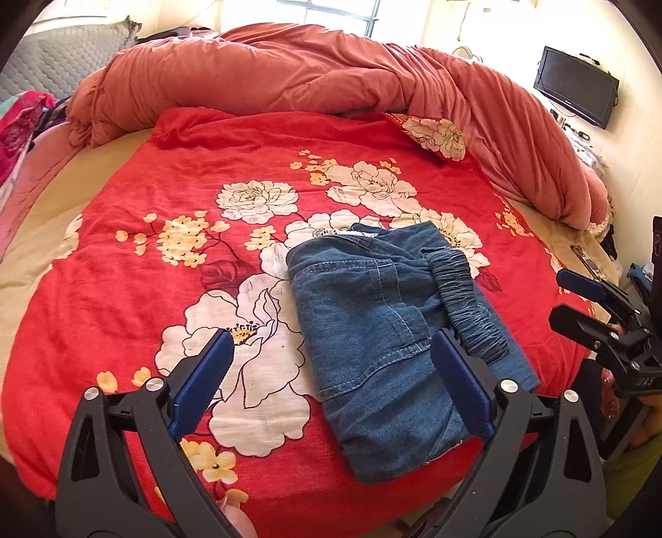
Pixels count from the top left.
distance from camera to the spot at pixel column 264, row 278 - 22.4cm
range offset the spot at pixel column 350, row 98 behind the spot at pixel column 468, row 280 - 31.3cm
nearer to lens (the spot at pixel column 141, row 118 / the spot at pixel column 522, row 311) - the spot at pixel column 522, row 311
